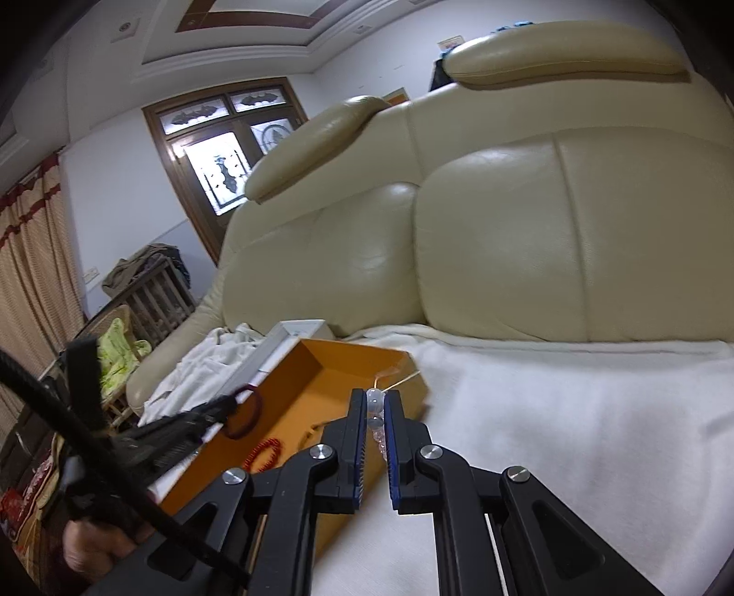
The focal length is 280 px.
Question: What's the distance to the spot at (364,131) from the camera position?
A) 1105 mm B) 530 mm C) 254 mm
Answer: B

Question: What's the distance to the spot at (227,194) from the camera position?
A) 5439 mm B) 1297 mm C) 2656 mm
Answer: C

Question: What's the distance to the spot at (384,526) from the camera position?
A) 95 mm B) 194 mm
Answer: B

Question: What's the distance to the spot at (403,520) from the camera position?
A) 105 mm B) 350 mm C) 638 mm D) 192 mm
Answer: D

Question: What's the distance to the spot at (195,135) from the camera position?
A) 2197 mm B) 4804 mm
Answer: A

